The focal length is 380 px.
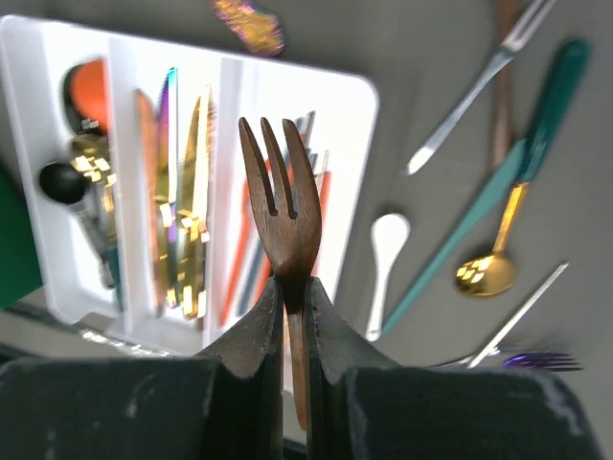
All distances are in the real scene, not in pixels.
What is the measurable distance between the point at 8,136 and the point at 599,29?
1.485ft

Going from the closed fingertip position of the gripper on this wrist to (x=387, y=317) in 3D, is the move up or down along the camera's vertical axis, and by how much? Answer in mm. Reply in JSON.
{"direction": "down", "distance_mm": 53}

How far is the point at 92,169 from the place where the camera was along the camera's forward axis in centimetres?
29.6

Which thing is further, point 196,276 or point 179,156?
point 196,276

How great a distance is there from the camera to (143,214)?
0.328m

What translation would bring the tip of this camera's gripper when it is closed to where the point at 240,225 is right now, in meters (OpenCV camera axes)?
(-0.051, -0.026, 0.165)

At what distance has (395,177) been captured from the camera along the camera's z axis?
272mm

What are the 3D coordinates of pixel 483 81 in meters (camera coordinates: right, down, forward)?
(0.109, -0.093, 0.230)

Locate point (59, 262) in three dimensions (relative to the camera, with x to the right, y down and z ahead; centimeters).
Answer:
(-23.5, 2.8, 35.4)

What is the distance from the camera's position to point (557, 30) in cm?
21.5

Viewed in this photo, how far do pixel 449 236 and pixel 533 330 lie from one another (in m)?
0.109

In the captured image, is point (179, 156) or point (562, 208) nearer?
point (562, 208)

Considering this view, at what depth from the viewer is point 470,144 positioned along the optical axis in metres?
0.251

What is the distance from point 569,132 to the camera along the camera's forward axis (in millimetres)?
236

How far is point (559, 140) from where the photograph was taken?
239 millimetres

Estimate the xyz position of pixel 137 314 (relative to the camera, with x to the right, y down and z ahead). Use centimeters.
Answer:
(-16.4, 7.9, 36.2)

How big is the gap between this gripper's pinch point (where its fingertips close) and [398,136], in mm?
156

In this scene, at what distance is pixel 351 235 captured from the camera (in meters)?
0.299

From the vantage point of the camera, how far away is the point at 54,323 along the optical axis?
1.401 ft

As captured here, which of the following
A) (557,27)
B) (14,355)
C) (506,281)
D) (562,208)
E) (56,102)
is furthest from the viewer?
(14,355)

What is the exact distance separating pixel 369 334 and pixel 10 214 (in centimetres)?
34.5

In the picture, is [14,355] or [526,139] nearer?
[526,139]

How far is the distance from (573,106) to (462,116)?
65 millimetres

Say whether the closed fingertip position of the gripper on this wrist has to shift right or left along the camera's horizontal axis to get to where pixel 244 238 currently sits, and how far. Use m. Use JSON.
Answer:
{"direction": "left", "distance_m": 0.048}

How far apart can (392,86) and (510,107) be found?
0.244ft

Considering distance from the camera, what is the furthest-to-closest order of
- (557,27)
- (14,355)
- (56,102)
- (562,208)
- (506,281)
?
(14,355) > (56,102) > (506,281) > (562,208) > (557,27)

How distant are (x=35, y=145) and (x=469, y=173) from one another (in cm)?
33.5
